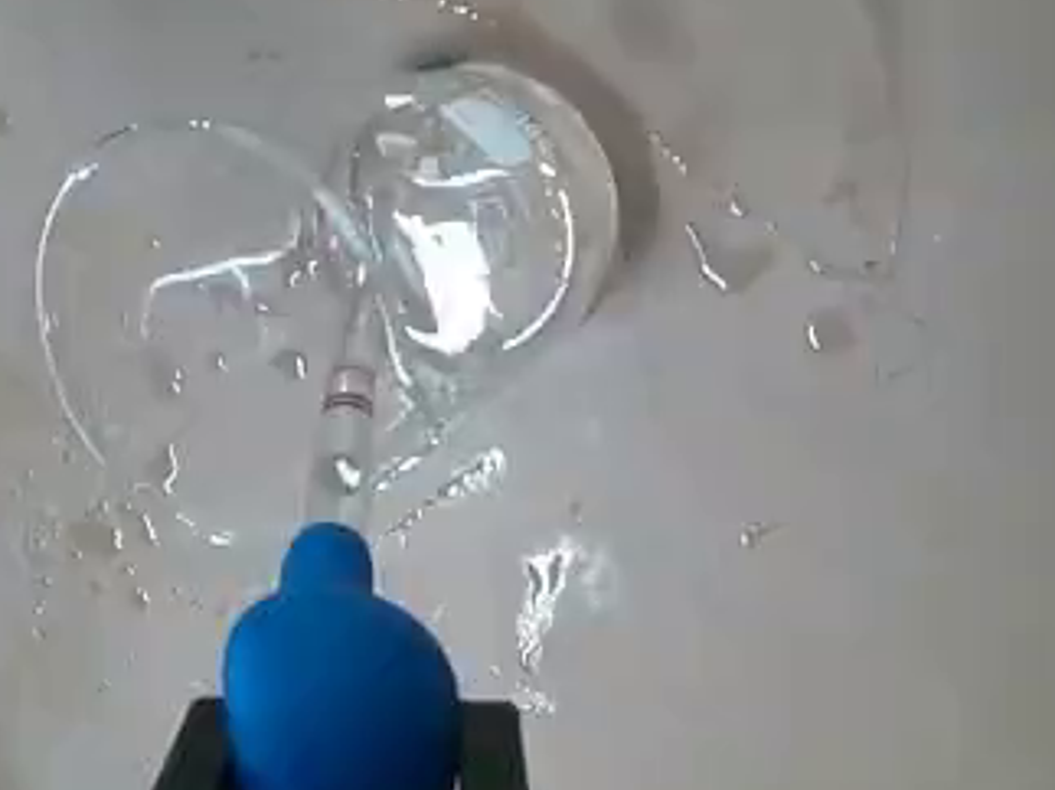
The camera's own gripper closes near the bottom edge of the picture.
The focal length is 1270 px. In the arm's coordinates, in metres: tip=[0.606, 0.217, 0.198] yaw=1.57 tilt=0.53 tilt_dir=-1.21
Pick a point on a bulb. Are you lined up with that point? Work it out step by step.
Bulb: pixel (341, 723)
Going straight down, the gripper lands at: (775, 330)
Gap right in the picture ~ 0.008 m (measured parallel to the ground, though from here the point appears left of the landing spot)
Gap up in the picture ~ 0.017 m (measured parallel to the ground, though from here the point appears below the landing spot)
Picture right, in the arm's axes = (cos(yaw), sin(yaw)) = (cos(1.57), sin(1.57)) = (0.001, 1.000)
Picture up, in the arm's axes = (-sin(yaw), cos(yaw)) = (-1.000, 0.001)
Move = gap right * picture right + gap up * picture up = 0.008 * (0.001, 1.000) + 0.017 * (-1.000, 0.001) = (-0.017, 0.008) m
Goal = tip + move = (0.606, 0.217) + (-0.017, 0.008) = (0.589, 0.225) m
Distance to move = sqrt((-0.017)**2 + 0.008**2) = 0.019 m
Lined up (within 0.02 m)? 0.019 < 0.02, so yes
